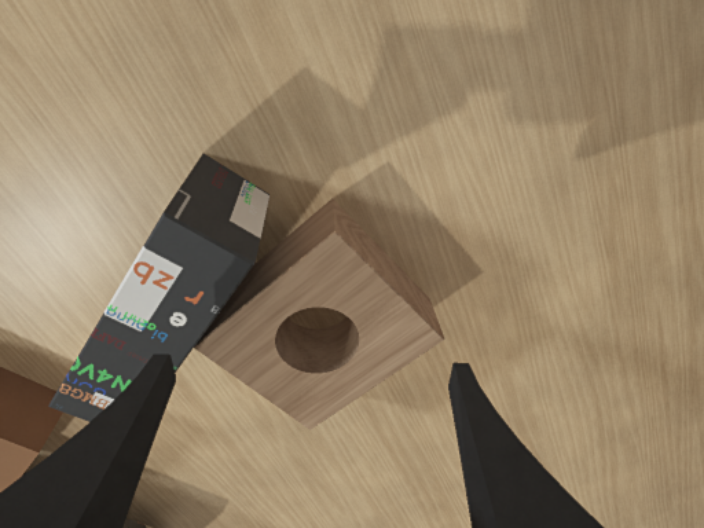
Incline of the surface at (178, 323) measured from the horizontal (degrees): 0
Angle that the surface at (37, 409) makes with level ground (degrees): 90
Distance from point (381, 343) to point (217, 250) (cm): 8.3
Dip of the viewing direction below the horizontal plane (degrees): 60
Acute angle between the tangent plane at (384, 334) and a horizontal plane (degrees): 0
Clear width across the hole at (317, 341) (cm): 3.4
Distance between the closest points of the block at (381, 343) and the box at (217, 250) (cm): 0.5
